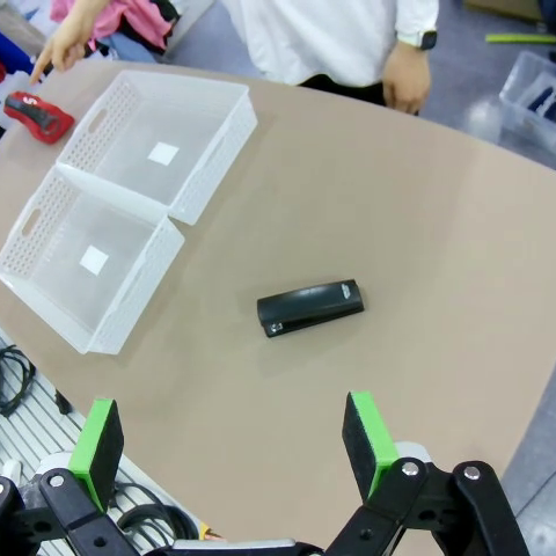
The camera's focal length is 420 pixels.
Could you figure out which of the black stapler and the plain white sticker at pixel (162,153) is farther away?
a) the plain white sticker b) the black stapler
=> a) the plain white sticker
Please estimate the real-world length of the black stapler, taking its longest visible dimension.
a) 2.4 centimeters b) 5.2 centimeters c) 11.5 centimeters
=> c) 11.5 centimeters
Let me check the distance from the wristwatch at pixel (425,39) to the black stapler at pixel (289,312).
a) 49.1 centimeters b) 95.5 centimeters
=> a) 49.1 centimeters
